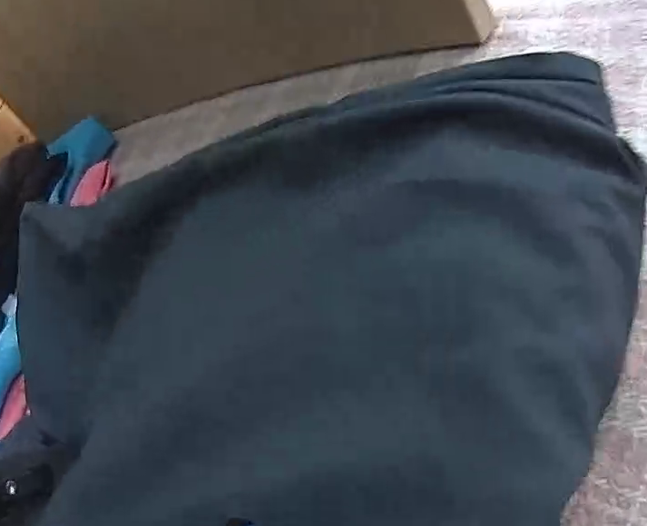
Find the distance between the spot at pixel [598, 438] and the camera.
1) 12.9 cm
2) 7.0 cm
1)
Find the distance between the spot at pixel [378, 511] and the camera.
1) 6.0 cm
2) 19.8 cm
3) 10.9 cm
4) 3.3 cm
3)
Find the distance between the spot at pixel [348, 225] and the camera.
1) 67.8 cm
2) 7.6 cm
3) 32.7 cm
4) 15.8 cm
4)
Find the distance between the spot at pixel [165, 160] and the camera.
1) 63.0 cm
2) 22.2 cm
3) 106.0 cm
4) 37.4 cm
4)
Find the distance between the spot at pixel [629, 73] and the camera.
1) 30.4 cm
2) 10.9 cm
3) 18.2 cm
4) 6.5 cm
3)
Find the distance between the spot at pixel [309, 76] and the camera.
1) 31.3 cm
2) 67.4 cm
1)
